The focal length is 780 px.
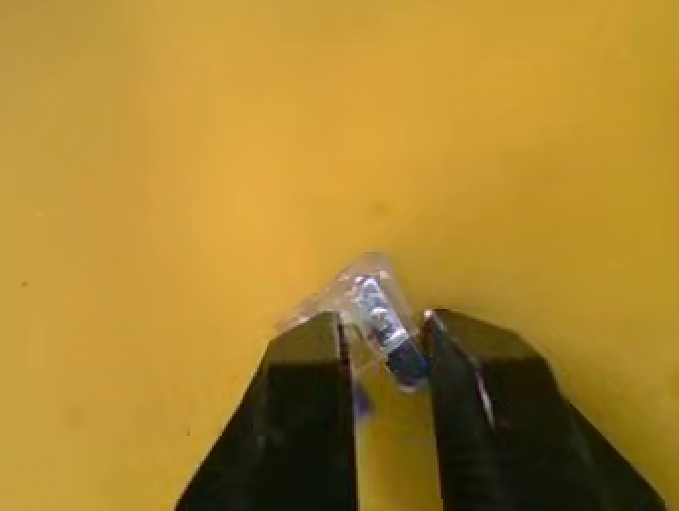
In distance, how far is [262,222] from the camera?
117 millimetres

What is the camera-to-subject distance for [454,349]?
0.296 feet

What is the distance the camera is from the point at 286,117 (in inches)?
4.62

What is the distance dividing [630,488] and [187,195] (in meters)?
0.080

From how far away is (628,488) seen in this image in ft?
0.234

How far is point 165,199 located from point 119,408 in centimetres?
3.5

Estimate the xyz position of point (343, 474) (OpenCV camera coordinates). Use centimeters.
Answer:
(0.0, 1.9, 6.9)

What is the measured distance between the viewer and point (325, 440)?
73mm

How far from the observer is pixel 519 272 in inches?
3.82

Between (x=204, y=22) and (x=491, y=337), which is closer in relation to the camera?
(x=491, y=337)

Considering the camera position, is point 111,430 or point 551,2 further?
point 111,430

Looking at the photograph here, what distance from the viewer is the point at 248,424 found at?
0.249ft

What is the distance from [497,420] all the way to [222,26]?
8.0cm

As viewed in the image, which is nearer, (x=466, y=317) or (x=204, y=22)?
(x=466, y=317)

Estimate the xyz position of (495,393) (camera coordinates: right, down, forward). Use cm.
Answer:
(1.6, 1.4, 8.0)

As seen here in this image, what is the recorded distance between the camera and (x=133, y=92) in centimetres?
13.4

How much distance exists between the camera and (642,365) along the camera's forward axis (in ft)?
0.293

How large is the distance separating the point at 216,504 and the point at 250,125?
6.8 centimetres

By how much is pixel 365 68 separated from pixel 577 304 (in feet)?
0.146

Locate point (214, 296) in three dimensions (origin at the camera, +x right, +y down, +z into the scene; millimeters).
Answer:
(-19, 6, 120)

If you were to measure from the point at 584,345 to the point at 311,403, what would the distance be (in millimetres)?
35
